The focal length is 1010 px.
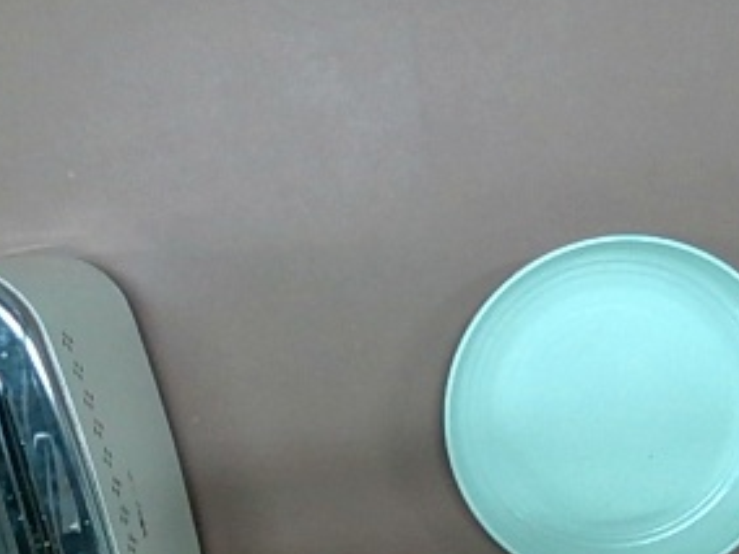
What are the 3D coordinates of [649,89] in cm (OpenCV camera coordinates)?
(15.6, -10.5, 57.3)

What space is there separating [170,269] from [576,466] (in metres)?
0.257

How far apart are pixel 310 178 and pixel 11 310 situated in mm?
221

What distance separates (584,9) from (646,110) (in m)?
0.067

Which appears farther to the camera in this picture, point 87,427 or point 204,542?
point 204,542

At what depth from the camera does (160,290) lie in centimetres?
57.3

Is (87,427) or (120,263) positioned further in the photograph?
(120,263)

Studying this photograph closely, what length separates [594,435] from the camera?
0.575 m

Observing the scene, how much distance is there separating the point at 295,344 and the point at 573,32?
0.235 m

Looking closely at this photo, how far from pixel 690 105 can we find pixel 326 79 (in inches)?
8.08

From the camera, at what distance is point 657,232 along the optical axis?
577 mm

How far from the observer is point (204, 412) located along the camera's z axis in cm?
57.7

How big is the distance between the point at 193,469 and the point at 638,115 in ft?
1.061

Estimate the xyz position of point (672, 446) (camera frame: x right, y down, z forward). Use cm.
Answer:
(17.2, 9.7, 57.6)

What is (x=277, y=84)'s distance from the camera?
22.41 inches

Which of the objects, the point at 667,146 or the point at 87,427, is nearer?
the point at 87,427

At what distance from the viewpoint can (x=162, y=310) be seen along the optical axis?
1.882 feet

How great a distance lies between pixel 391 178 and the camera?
0.573 meters

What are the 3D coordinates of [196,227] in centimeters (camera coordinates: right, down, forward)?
(-9.8, -2.8, 57.2)

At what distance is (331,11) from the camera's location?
22.37 inches

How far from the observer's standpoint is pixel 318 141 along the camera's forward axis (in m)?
0.571
